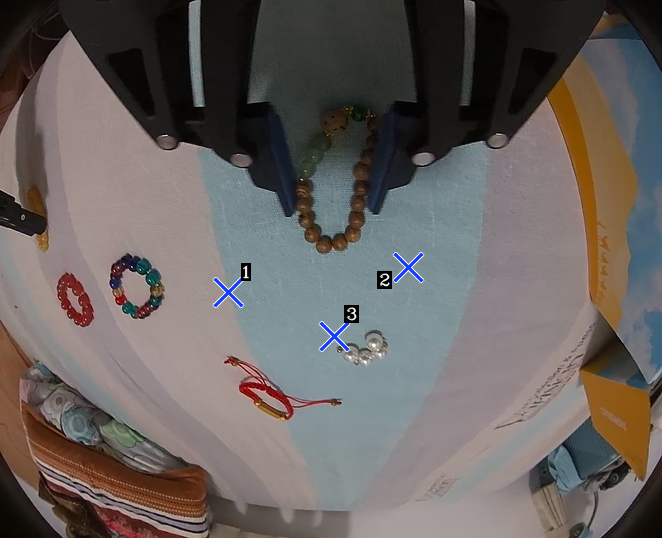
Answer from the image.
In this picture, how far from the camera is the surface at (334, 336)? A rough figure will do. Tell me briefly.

166 millimeters or so.

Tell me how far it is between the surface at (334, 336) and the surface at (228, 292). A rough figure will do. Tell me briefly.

Approximately 75 millimeters.

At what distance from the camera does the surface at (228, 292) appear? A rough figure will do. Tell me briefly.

Approximately 150 millimeters.

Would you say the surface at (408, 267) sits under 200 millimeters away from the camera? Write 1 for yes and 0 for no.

1

